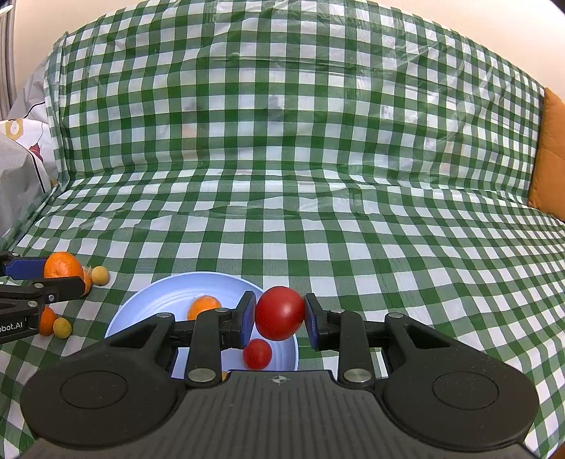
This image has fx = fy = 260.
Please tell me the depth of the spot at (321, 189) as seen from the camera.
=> 501 mm
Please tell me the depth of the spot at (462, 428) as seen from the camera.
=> 32 mm
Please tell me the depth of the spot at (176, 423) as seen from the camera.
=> 38 mm
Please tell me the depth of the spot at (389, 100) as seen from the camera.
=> 496 mm
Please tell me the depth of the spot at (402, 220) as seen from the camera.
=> 458 mm
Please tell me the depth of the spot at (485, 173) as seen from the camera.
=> 568 mm
